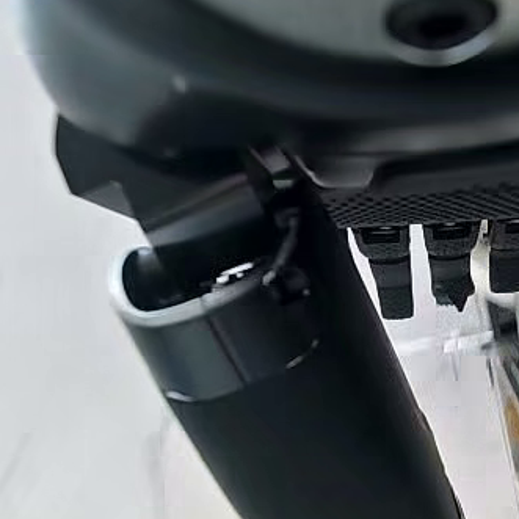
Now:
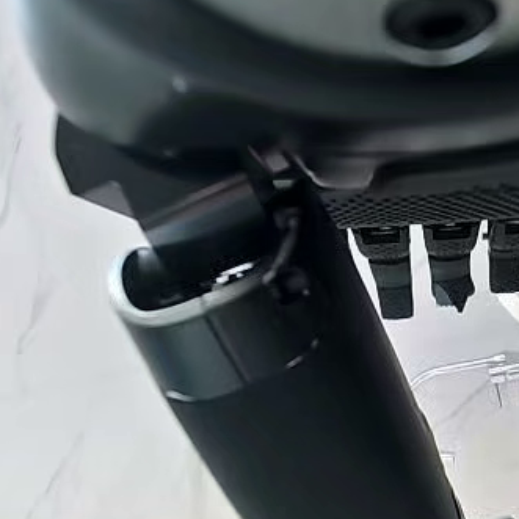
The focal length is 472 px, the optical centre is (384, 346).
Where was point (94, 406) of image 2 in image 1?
[45, 401]
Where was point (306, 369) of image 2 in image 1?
on the gripper
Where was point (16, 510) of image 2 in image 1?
out of view
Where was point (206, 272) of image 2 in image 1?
on the gripper
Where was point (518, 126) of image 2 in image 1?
on the gripper
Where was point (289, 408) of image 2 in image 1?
on the gripper
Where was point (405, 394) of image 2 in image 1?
on the gripper
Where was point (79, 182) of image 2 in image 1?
on the gripper
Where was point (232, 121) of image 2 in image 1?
on the gripper
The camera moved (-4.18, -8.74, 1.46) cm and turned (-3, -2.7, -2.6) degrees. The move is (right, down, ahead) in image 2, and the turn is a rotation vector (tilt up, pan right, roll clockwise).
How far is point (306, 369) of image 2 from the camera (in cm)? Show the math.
Same point in image 1: it moves with the camera, so can't triangulate
Depth by eye ≈ 7.3 cm
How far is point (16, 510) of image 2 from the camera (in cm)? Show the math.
Same point in image 1: out of view, so can't triangulate
Depth by eye ≈ 101.2 cm
